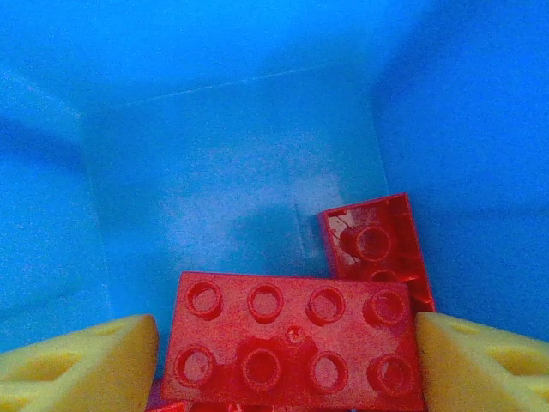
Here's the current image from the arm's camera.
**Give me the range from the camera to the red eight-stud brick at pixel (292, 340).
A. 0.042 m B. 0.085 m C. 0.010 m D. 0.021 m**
B.

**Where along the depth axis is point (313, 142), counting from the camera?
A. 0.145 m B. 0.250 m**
A.

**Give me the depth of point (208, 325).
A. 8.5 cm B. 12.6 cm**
A.

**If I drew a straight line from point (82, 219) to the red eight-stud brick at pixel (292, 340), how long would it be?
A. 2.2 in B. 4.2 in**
B.

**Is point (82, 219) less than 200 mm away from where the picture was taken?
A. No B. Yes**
B.

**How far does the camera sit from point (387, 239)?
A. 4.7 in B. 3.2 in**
A.

